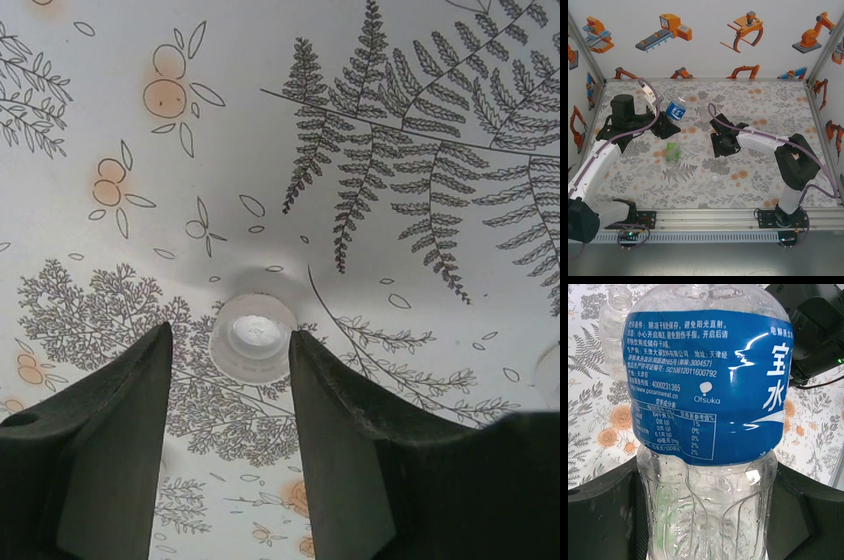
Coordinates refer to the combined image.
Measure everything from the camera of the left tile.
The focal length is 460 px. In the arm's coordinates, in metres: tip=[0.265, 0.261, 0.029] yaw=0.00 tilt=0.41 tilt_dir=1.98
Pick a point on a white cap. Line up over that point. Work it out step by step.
White cap: at (254, 336)
Where the gripper would land: (237, 312)
Error right in the picture ≈ 0.006 m
Error up in the picture ≈ -0.011 m
Picture right, in the arm's axes = (cos(yaw), sin(yaw)) = (cos(0.00), sin(0.00)) = (1.000, 0.000)
Picture up, in the arm's axes = (-sin(yaw), cos(yaw)) = (0.000, 1.000)
Move = error right * picture right + error up * picture up = 0.006 * (1.000, 0.000) + (-0.011) * (0.000, 1.000) = (0.006, -0.011) m
New position = tip + move = (0.265, 0.261) + (0.006, -0.011) = (0.271, 0.250) m
Length of the move = sqrt(0.006^2 + (-0.011)^2) = 0.013 m
Already lined up (within 0.02 m)? 0.013 < 0.02, so yes
